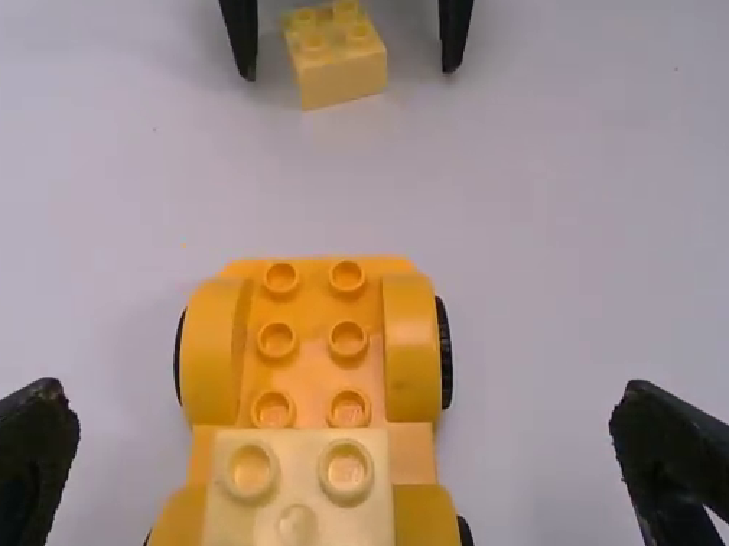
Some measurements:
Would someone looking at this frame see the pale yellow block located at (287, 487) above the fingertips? no
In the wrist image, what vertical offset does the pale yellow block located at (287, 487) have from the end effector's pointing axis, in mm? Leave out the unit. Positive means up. -12
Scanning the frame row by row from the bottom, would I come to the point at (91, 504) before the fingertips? yes
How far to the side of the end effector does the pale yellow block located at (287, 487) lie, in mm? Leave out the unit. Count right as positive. -9
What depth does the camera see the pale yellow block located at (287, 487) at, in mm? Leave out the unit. 96
